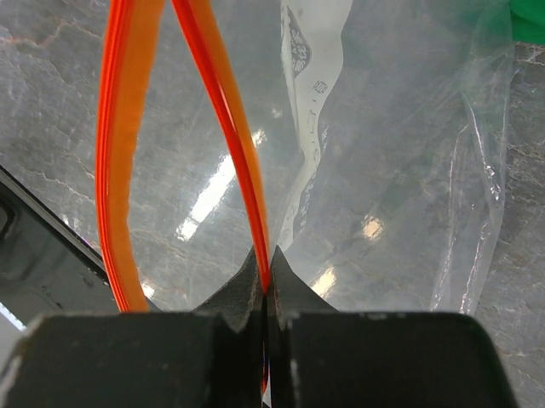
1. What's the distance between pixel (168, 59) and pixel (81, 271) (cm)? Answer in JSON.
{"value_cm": 24.0}
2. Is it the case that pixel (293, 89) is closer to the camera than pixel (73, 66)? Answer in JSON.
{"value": true}
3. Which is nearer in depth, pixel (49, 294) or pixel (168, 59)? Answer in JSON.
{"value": "pixel (168, 59)"}
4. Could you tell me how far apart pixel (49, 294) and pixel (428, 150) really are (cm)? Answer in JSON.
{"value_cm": 41.4}
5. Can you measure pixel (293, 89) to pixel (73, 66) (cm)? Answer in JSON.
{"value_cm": 22.5}
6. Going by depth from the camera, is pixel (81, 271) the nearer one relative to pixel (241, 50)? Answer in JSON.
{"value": false}
